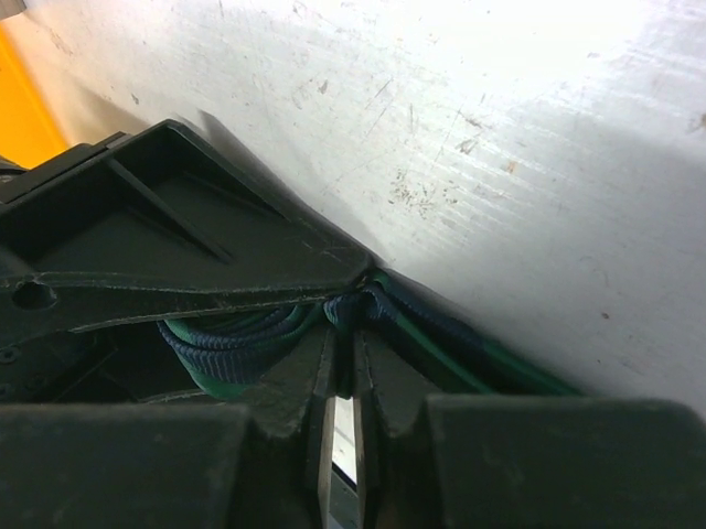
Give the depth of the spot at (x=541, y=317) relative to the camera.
That's 96 mm.
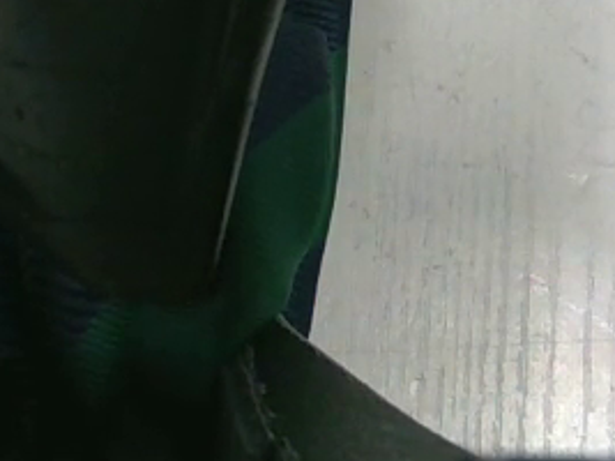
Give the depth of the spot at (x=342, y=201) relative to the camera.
That's 162 mm.
